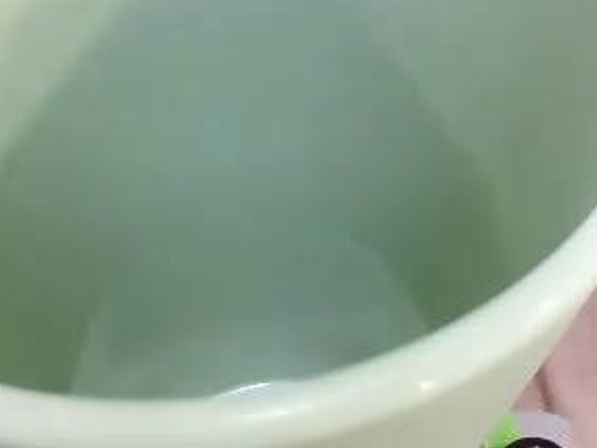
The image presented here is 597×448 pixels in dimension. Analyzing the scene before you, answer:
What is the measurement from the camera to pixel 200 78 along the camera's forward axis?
0.448 feet

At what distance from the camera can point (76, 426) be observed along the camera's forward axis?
0.167 ft

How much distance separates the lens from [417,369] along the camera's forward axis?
0.170 feet

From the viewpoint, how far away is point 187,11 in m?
0.128

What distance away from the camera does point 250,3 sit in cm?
12.6

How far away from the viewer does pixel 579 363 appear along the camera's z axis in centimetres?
45.9

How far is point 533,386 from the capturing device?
44.7cm

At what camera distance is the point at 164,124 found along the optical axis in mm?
142

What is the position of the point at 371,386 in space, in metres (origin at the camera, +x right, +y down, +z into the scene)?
(0.005, 0.011, 0.051)

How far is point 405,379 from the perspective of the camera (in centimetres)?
5.1
